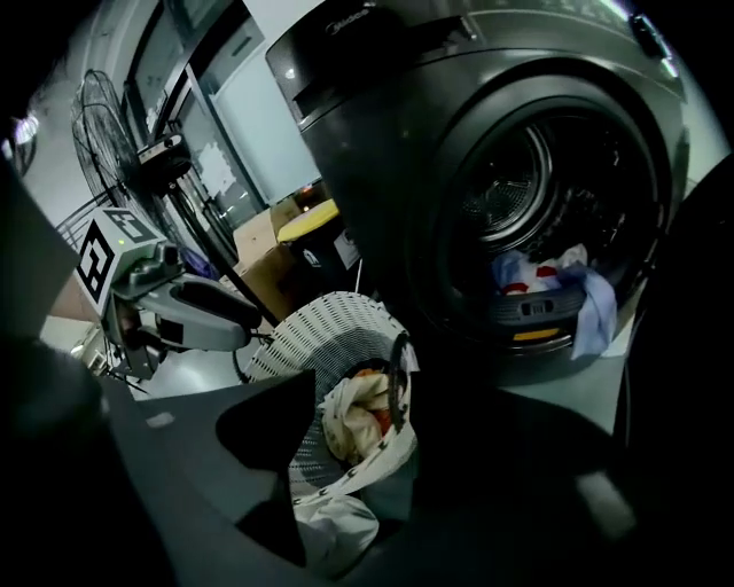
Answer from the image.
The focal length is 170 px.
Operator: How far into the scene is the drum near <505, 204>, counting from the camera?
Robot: Approximately 49.8 centimetres.
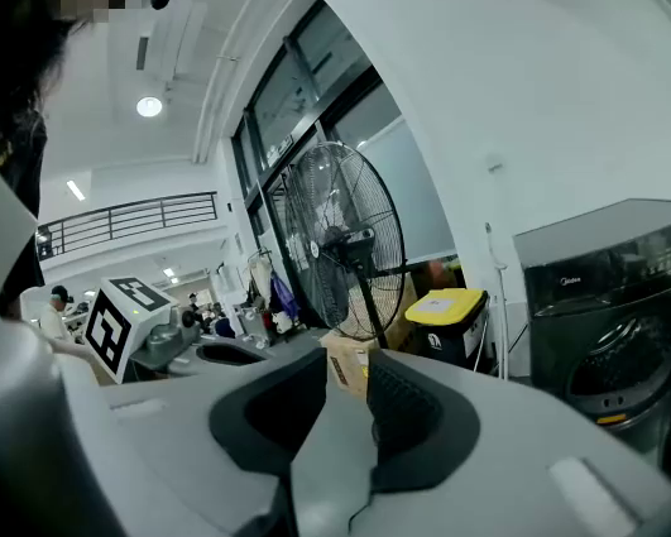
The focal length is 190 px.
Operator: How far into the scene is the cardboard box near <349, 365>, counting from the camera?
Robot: Approximately 120.6 centimetres.
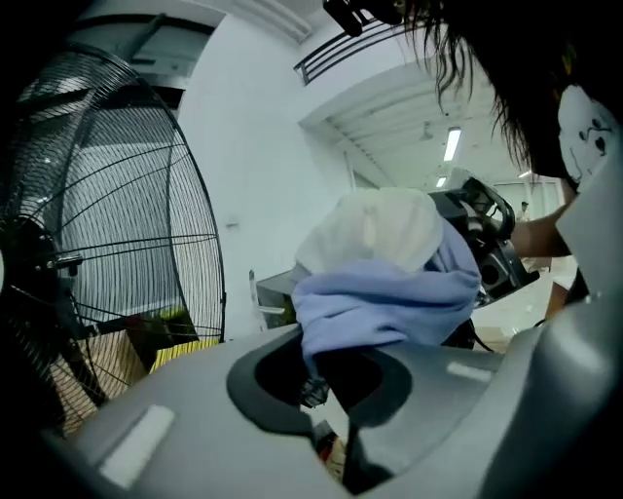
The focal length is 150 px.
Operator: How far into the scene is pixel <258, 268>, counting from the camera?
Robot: Approximately 101.1 centimetres.
